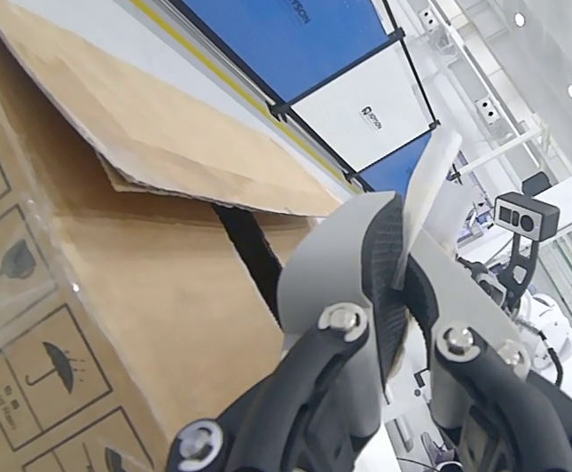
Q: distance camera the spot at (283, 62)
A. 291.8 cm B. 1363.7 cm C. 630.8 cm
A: A
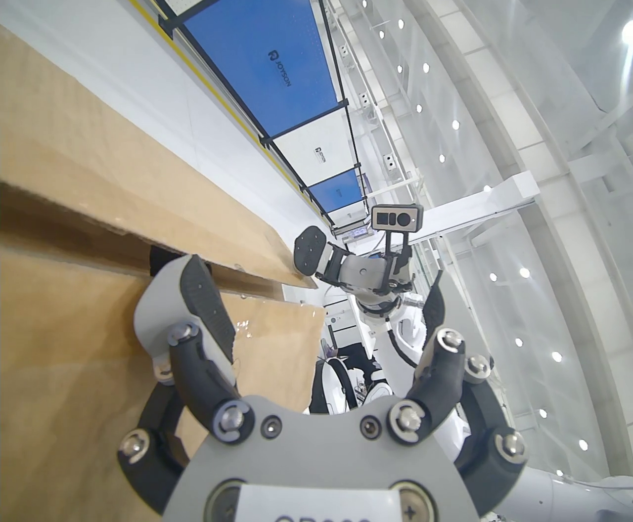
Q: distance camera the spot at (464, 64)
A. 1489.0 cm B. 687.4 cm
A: B
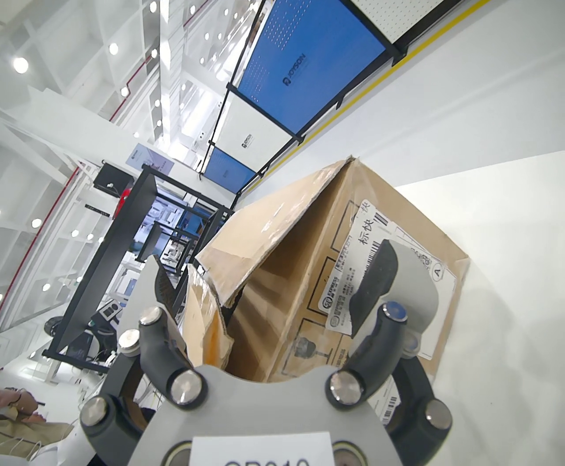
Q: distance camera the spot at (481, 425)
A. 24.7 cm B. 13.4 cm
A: B
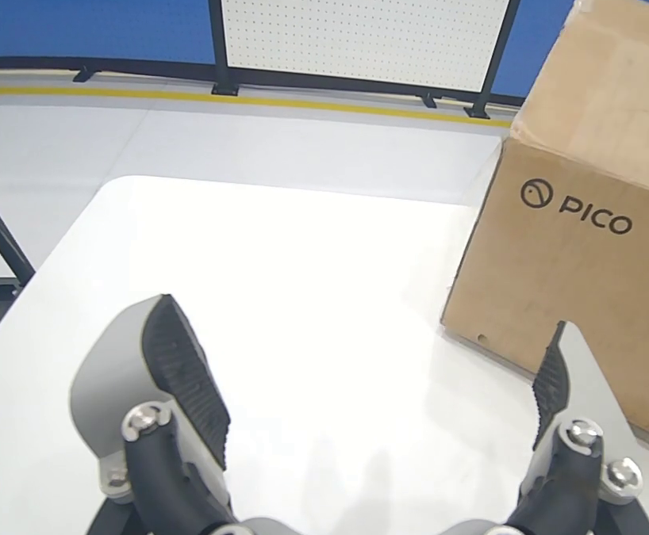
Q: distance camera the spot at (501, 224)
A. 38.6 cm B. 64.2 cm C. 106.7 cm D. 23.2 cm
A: D
